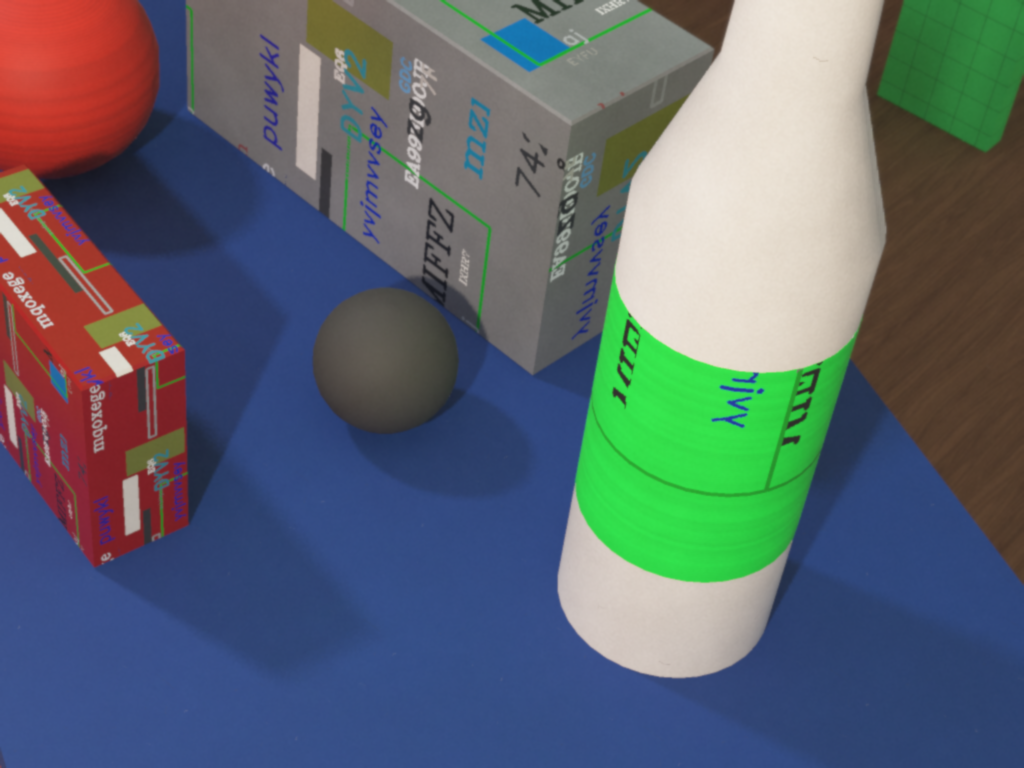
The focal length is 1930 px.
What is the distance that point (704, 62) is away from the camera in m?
0.566

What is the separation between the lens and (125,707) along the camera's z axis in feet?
1.628

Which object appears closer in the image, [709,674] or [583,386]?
[709,674]

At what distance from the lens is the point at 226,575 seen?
531mm

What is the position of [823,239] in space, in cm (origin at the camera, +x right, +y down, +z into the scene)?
(6.8, -3.2, 42.2)

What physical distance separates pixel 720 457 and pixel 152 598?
0.164 metres

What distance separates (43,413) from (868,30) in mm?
242

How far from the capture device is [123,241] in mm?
625

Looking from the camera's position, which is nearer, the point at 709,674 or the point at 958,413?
the point at 709,674

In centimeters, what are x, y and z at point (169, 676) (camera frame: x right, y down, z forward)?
(-8.9, 7.6, 50.5)

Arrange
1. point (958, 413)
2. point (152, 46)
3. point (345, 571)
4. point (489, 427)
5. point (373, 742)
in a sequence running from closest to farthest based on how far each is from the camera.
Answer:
point (373, 742) → point (345, 571) → point (489, 427) → point (152, 46) → point (958, 413)

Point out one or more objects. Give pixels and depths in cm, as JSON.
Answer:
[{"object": "box", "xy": [86, 381], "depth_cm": 48.1}]

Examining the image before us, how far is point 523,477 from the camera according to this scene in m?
0.568

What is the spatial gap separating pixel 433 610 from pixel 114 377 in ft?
0.362

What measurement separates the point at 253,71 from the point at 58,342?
17.4 cm

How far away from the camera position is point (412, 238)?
61.2 cm

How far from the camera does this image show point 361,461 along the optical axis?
0.566m

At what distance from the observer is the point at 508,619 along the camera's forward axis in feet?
1.738
